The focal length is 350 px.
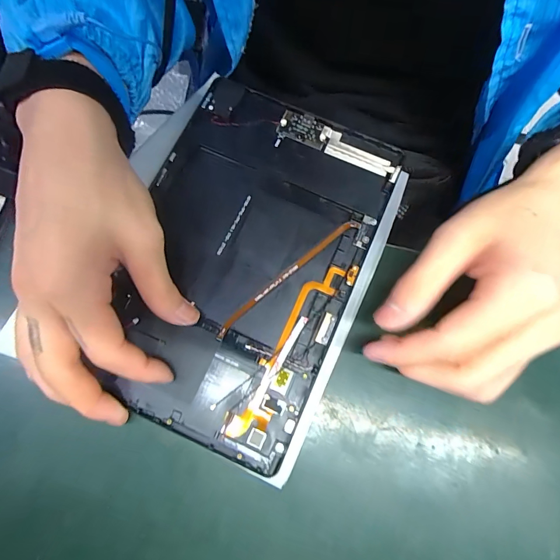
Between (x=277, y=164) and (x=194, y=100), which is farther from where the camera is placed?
(x=194, y=100)

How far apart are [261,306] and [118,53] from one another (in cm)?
17.8

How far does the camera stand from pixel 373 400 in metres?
0.221

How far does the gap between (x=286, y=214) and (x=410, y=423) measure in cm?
15.8

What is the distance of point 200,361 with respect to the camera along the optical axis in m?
0.220

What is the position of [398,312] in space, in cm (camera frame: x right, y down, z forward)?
(6.4, 1.8, 18.7)

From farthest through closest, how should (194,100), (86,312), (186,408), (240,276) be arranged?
(194,100)
(240,276)
(186,408)
(86,312)

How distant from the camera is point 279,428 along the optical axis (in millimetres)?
210

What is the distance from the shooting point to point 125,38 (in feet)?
0.703

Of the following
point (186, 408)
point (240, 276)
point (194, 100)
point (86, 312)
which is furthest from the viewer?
point (194, 100)

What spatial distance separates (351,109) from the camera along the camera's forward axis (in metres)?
0.330

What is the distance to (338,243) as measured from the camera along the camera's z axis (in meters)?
0.241

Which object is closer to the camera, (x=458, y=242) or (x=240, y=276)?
(x=458, y=242)

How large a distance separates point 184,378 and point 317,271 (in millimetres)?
110

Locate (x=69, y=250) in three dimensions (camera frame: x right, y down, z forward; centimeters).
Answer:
(-9.8, -1.4, 16.2)

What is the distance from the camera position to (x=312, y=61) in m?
0.318

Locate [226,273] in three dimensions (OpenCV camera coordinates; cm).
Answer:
(-3.6, -0.5, 23.4)

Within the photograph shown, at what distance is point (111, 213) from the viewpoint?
17.4 cm

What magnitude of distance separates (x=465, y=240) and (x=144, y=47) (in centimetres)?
22.7

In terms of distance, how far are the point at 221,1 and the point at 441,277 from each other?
0.785ft

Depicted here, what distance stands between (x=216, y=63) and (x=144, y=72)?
0.366ft

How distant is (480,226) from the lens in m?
0.180

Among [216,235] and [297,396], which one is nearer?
[297,396]
